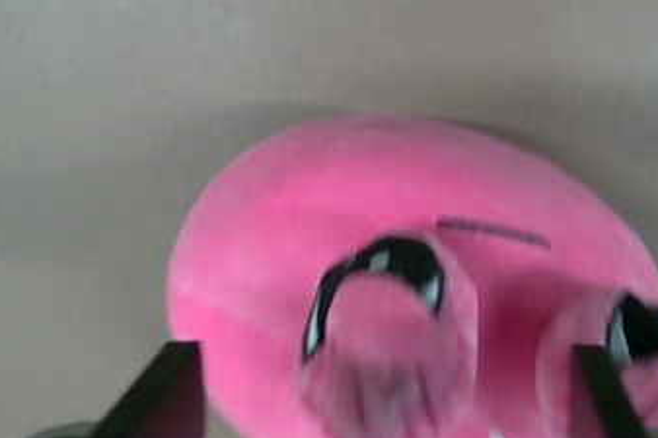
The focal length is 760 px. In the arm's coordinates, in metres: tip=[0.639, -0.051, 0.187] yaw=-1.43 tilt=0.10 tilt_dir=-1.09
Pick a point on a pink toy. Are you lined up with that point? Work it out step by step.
Pink toy: pixel (390, 281)
Going straight down, the gripper lands at: (384, 384)
Gap right in the image ≈ 0.002 m
Gap up in the image ≈ 0.022 m
Image right, in the arm's axes = (cos(yaw), sin(yaw)) = (cos(-1.43), sin(-1.43)) = (0.140, -0.990)
Image up, in the arm's axes = (-sin(yaw), cos(yaw)) = (0.990, 0.140)
Move = gap right × image right + gap up × image up = 0.002 × (0.140, -0.990) + 0.022 × (0.990, 0.140) = (0.022, 0.001) m
New position = tip + move = (0.639, -0.051) + (0.022, 0.001) = (0.661, -0.050) m
Distance to move = √(0.022² + 0.001²) = 0.022 m
Lined up (within 0.02 m)? 0.022 ≥ 0.02, so no
